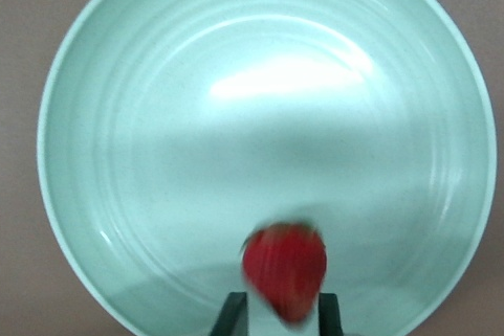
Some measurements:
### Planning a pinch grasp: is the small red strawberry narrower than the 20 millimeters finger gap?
No

